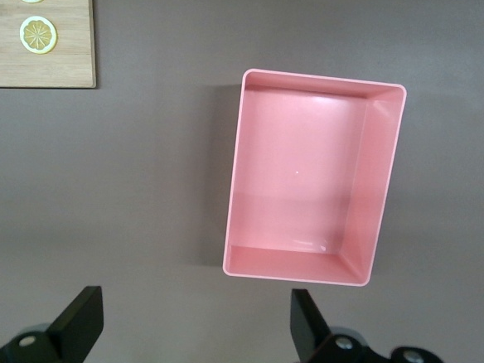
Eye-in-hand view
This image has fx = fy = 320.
Give the distance from the end effector fingertips to the pale pink bin at <376, 185>. (Unit: cm) ~43.9 cm
